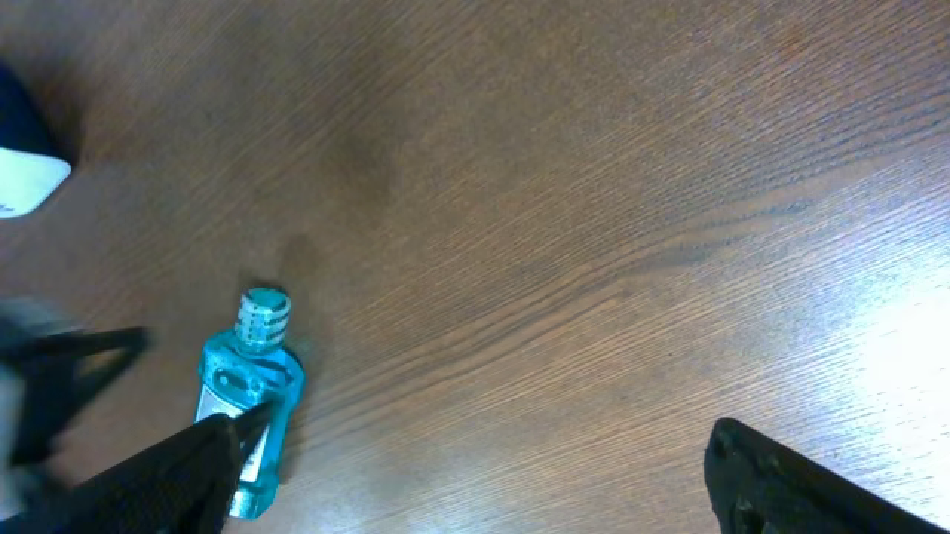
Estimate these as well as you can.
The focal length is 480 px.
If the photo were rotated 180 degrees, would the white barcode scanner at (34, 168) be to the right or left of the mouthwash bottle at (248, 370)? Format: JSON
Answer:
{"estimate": "right"}
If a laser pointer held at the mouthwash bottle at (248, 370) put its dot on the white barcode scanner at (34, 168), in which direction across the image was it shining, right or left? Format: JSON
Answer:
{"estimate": "left"}
